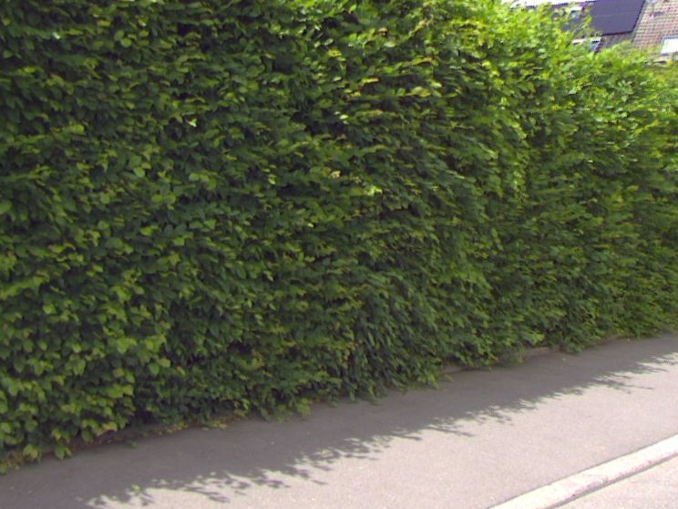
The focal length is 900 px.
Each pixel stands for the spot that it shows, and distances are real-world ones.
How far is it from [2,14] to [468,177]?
431cm

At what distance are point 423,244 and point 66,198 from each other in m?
3.29

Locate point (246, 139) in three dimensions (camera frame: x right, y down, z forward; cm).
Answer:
(-58, -70, 565)

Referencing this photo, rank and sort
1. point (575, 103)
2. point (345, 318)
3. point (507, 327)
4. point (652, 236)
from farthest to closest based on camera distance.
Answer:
1. point (652, 236)
2. point (575, 103)
3. point (507, 327)
4. point (345, 318)

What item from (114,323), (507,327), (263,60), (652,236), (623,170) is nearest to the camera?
(114,323)

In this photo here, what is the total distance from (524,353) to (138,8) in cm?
515

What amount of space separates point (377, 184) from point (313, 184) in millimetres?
418

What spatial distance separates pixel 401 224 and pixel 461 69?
1.35 metres

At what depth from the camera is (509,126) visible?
25.9 ft

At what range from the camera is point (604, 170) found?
10.3 meters

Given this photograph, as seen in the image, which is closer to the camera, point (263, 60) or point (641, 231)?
point (263, 60)

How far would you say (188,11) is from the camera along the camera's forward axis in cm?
569

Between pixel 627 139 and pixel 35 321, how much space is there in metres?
6.89

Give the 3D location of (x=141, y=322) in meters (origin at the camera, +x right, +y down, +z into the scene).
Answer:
(-1.13, 0.38, 5.12)

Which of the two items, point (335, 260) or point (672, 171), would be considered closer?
point (335, 260)

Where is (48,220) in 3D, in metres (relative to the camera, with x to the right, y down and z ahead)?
(-1.54, -0.17, 4.64)

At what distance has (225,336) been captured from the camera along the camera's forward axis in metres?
5.67

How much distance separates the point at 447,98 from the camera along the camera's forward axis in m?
7.06

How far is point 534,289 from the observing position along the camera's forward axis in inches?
353

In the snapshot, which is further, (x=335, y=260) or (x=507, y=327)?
(x=507, y=327)

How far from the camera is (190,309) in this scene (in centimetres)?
556

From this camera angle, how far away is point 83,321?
16.1ft

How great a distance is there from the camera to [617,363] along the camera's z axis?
9164mm
